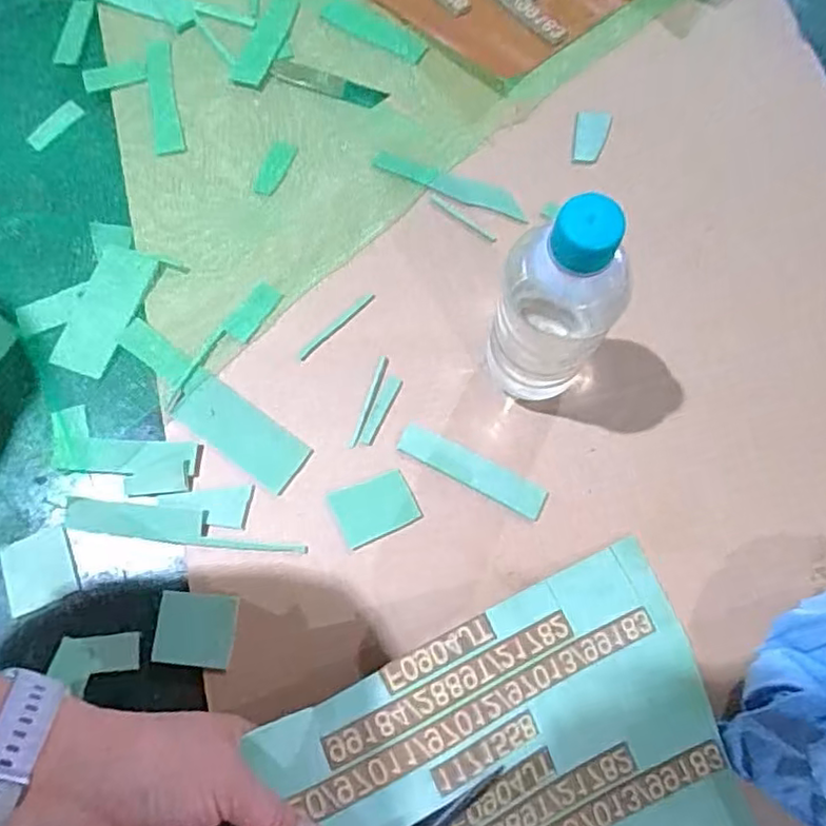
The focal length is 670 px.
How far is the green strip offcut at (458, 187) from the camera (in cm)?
49.9
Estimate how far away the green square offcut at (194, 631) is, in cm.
41.2
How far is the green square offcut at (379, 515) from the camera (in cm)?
43.2
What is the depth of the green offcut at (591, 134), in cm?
51.3
